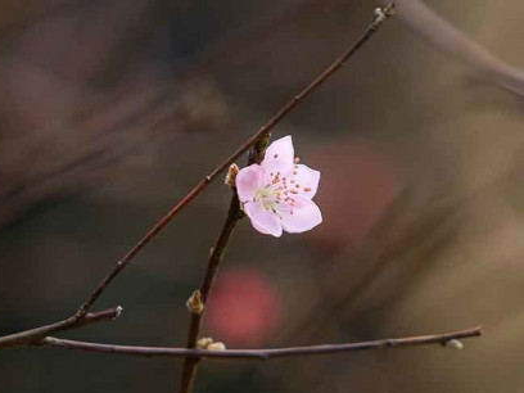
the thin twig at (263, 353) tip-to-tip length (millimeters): 156
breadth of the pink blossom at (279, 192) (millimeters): 33
